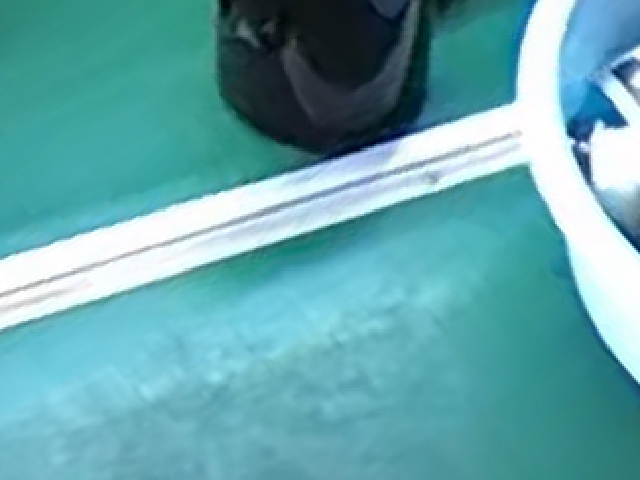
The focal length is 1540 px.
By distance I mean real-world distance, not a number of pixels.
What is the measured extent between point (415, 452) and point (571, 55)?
0.23 m

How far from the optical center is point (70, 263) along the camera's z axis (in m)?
0.84

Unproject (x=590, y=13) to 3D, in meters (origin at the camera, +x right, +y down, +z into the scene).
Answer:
(0.145, -0.122, 0.830)

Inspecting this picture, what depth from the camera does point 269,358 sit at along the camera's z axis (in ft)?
2.70

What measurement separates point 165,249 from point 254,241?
50 mm

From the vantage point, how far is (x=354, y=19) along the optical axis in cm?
87.9

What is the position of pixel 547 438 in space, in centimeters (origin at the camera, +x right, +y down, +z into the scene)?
(11.4, 9.9, 78.2)

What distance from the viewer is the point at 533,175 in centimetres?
88.8

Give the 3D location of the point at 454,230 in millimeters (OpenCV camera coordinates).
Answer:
(75, -5, 869)

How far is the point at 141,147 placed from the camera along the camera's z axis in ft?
2.93

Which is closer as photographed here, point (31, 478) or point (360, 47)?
point (31, 478)

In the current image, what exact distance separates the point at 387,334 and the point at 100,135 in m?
0.21

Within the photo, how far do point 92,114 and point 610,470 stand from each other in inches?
13.99

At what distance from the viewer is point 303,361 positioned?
82.2 cm

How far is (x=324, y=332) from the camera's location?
2.733 feet

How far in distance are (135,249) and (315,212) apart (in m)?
0.10

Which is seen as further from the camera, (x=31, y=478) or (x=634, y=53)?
(x=634, y=53)

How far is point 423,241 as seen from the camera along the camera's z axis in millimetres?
868

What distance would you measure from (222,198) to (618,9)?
24.4cm

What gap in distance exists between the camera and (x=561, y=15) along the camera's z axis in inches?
32.97
